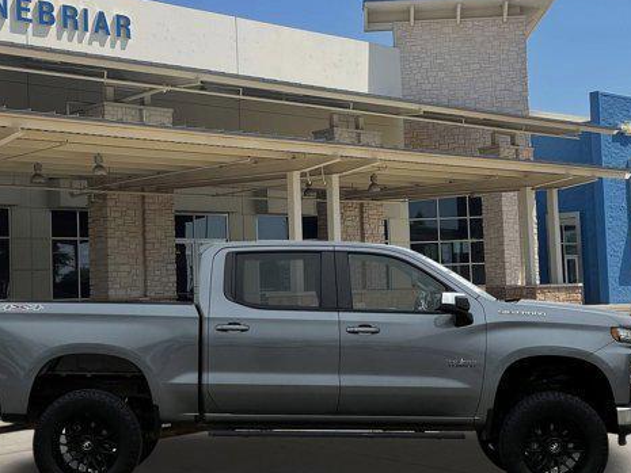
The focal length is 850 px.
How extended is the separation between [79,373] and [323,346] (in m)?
1.92

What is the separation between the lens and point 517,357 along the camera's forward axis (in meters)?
6.34

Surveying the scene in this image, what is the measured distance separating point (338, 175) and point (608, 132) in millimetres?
10780

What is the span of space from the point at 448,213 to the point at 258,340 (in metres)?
28.0

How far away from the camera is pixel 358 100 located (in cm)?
2244

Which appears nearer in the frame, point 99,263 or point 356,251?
point 356,251

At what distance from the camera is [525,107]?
1178 inches

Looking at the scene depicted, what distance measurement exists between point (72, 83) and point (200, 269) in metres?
16.3

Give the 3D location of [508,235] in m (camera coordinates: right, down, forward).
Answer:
(6.68, -0.04, 29.46)

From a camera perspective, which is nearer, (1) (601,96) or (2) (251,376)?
(2) (251,376)

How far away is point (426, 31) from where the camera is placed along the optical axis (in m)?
29.6

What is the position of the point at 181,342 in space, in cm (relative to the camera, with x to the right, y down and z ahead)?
(-102, 80, 639)

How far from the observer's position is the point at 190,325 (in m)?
6.41

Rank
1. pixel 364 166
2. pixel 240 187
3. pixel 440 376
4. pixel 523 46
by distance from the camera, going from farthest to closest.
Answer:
pixel 523 46
pixel 240 187
pixel 364 166
pixel 440 376

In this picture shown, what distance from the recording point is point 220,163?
19488mm

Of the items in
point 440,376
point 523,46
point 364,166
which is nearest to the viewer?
point 440,376

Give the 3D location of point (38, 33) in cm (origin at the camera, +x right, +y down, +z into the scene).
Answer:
(-671, -493, 2059)

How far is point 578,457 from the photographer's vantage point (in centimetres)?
622

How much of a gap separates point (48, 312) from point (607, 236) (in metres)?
31.5

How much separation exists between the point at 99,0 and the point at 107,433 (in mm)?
17662

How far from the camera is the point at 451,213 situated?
1325 inches

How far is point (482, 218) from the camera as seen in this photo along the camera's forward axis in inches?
1259

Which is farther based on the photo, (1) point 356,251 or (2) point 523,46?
(2) point 523,46
